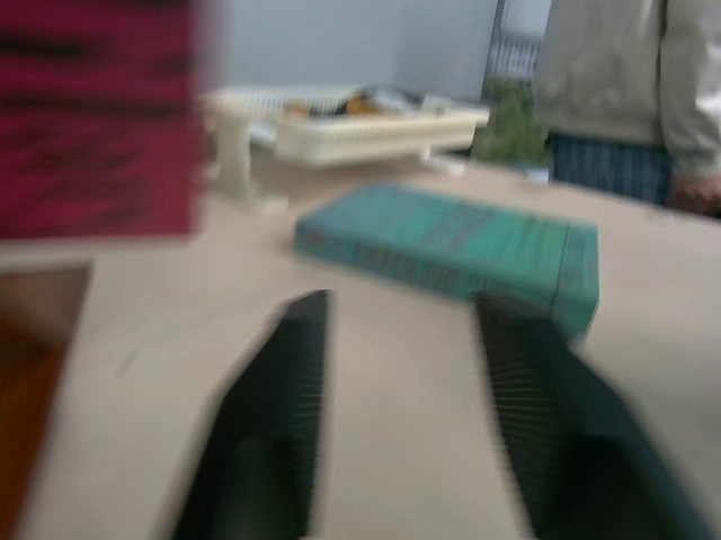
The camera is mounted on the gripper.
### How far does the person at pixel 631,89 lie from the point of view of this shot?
About 35.3 inches.

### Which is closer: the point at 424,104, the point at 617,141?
The point at 424,104.

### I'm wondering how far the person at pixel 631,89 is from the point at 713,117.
About 6.2 inches.

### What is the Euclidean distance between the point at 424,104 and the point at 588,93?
About 16.9 inches.

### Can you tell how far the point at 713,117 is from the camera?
About 33.5 inches.

